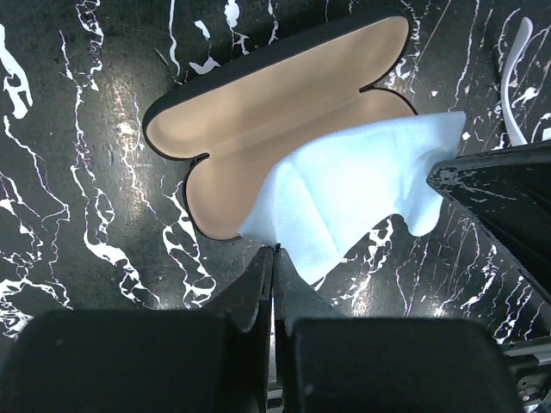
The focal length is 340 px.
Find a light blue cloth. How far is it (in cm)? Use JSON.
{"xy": [358, 175], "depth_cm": 15.8}
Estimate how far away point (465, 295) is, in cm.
34.9
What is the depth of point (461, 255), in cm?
32.2
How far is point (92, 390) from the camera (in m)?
0.030
